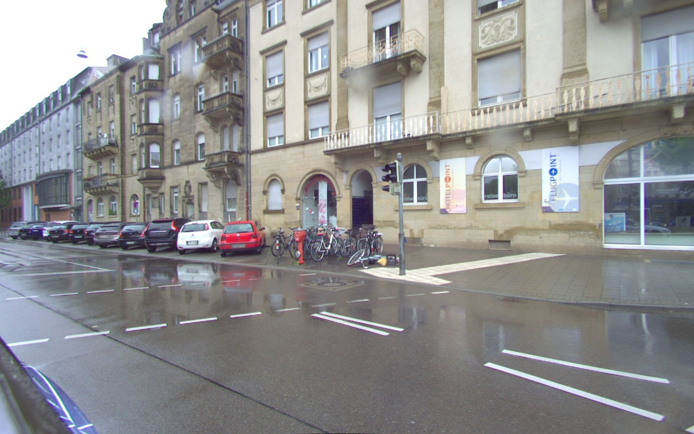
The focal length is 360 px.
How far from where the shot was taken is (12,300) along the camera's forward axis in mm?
7239

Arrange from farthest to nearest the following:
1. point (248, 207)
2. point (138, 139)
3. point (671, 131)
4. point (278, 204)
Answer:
point (138, 139) → point (248, 207) → point (278, 204) → point (671, 131)

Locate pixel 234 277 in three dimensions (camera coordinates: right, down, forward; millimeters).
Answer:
(-4380, 2435, 14661)

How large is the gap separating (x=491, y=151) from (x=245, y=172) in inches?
601

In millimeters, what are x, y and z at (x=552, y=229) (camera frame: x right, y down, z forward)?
(7418, 483, 12707)

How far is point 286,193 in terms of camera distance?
825 inches

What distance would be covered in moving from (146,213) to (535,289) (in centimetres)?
3096

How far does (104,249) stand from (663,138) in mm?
26756

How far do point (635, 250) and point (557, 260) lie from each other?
6.98 feet

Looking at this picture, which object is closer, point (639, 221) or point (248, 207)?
point (639, 221)

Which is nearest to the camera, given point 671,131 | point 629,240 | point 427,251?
point 671,131

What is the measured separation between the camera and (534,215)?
42.7 feet

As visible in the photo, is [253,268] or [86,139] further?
[86,139]

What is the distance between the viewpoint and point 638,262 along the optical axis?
11.1 meters

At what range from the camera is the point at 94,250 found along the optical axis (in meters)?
21.9

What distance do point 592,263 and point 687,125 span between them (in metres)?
4.70

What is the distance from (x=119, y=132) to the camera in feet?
113

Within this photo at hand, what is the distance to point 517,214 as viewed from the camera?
13.4 m

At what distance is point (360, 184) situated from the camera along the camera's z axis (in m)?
19.0

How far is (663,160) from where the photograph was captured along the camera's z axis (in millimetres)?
11056

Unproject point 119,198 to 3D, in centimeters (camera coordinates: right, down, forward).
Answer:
(-2125, -157, 3448)

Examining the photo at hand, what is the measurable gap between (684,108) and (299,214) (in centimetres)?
1604

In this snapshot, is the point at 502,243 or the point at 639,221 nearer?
the point at 639,221
